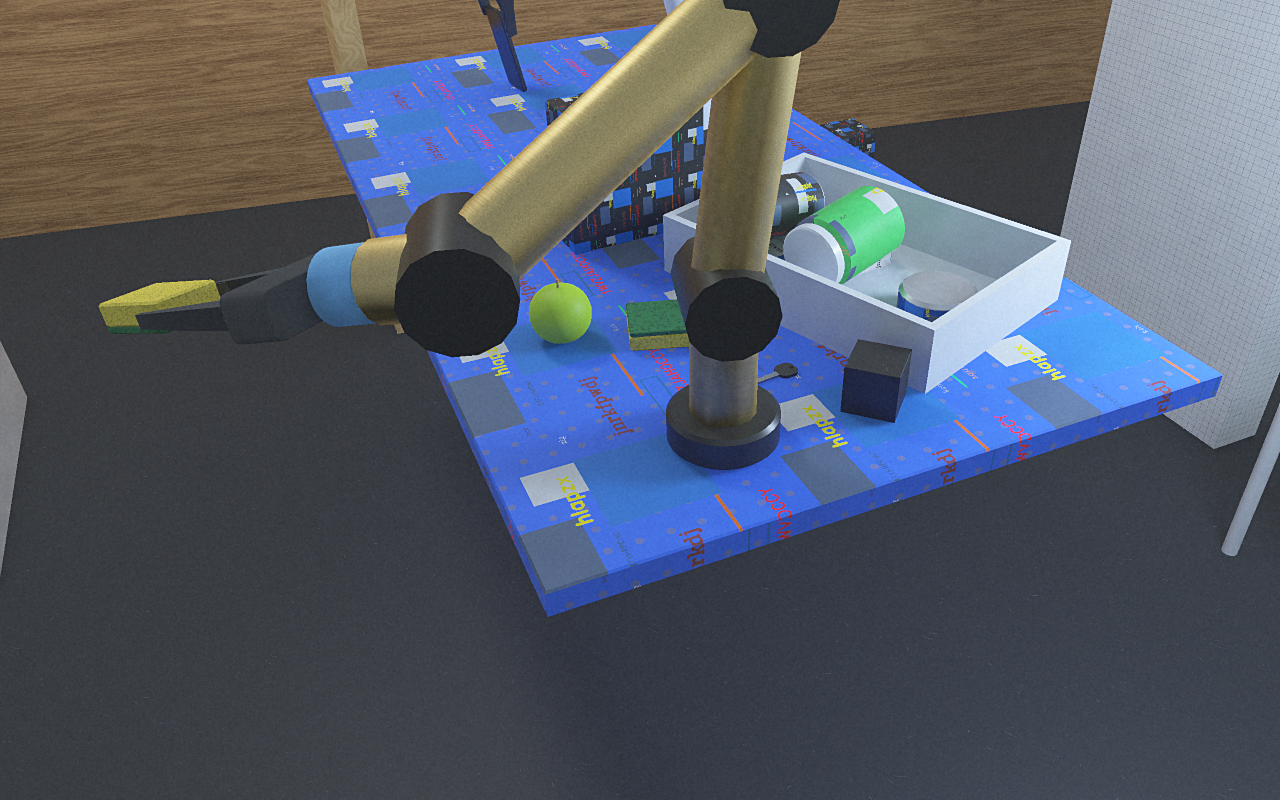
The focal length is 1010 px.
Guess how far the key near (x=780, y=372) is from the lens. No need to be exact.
approx. 106 centimeters
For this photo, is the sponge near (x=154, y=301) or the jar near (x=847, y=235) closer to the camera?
the sponge
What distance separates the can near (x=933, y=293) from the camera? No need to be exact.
approx. 111 centimeters
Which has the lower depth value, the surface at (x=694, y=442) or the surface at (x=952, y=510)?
the surface at (x=694, y=442)
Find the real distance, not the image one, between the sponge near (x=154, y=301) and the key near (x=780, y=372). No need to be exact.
approx. 59 centimeters
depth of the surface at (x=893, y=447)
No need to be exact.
approx. 95 centimeters
